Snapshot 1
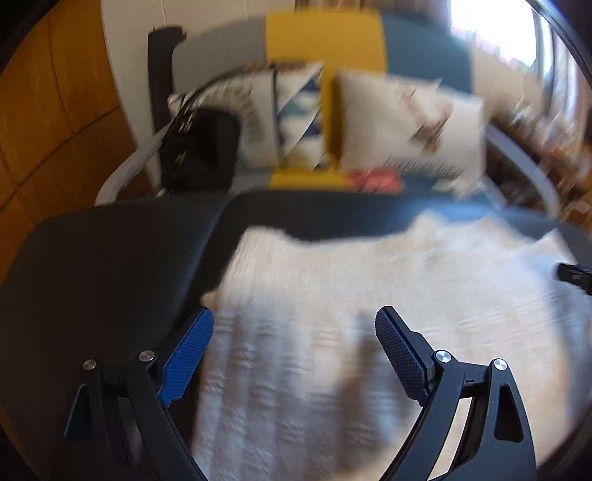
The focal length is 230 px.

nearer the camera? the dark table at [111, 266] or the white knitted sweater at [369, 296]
The white knitted sweater is closest.
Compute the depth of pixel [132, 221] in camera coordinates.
Close to 28.1 cm.
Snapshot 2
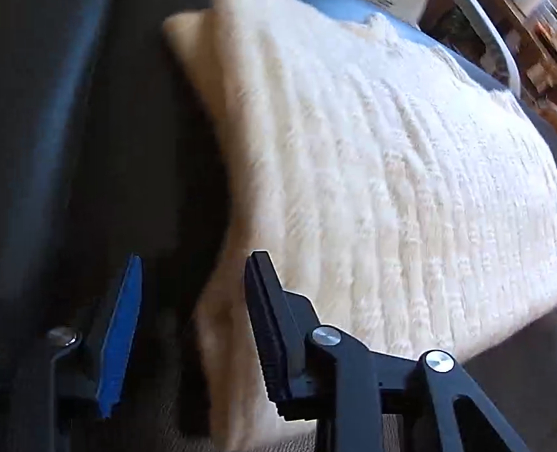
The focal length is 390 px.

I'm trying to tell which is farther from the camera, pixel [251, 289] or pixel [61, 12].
Looks like pixel [61, 12].
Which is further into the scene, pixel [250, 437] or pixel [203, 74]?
That would be pixel [203, 74].
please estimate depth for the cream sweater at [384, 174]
17.8 cm, roughly.
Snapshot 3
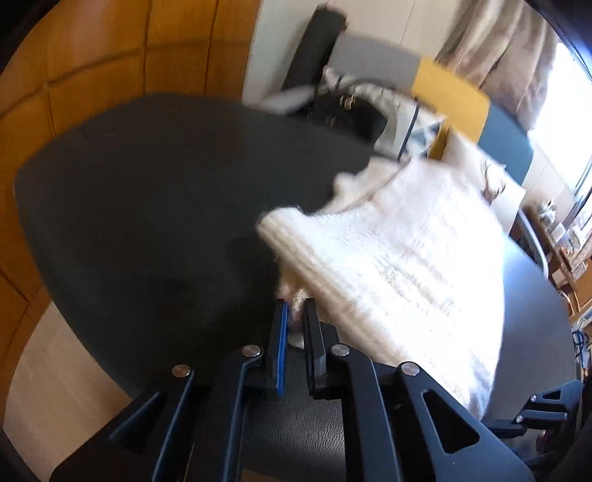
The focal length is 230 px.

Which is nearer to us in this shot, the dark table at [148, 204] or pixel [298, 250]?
pixel [298, 250]
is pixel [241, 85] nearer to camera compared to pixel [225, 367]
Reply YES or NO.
NO.
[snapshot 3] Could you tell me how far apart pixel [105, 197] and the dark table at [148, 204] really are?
That's roughly 7.8 cm.
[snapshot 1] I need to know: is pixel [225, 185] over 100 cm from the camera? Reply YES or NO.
NO.
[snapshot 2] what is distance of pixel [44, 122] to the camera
It's 14.4 cm away.
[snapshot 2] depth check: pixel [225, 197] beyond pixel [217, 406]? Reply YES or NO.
YES.
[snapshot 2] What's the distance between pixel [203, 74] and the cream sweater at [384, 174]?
I get 9.8 cm.
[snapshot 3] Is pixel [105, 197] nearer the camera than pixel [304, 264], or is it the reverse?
Pixel [304, 264], I think.
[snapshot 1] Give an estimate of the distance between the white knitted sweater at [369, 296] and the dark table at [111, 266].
Roughly 29.5 cm in a straight line.
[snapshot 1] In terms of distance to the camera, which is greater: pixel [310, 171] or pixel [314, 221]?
My answer is pixel [310, 171].
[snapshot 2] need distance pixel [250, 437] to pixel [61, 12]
roughly 22.8 cm
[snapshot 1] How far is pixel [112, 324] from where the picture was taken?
17.2 cm, roughly.
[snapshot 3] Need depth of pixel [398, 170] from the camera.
It's roughly 33.2 cm from the lens.
